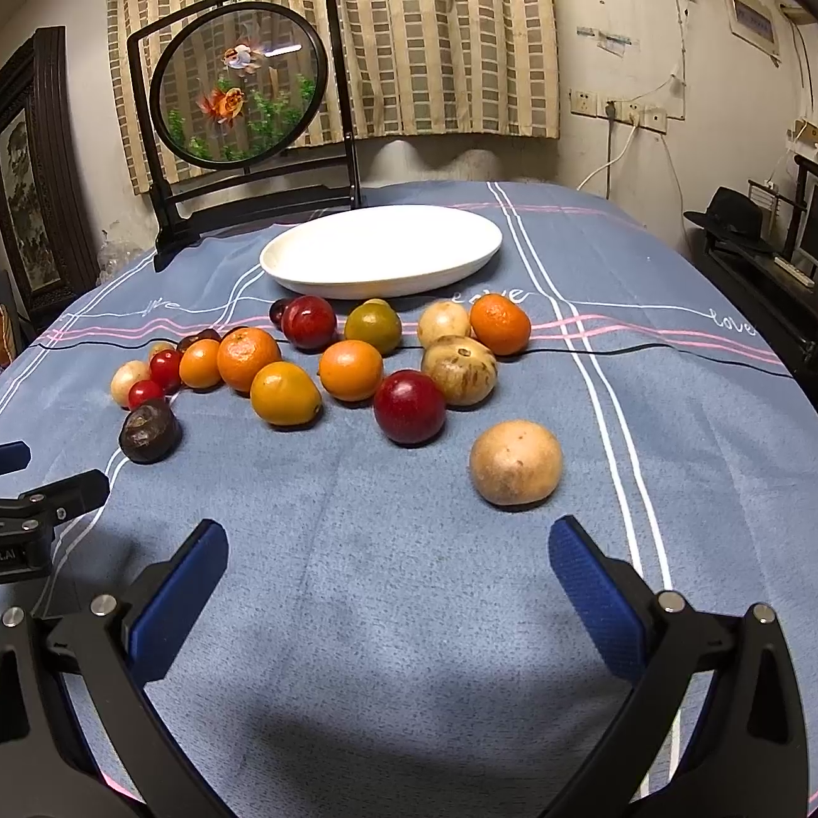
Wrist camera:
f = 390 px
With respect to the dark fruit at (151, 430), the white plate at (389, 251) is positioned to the right in the frame.
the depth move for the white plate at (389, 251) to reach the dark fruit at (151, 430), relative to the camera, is closer
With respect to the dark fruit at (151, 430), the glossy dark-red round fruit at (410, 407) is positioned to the right in the frame.
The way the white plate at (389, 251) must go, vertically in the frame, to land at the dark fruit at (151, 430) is down.
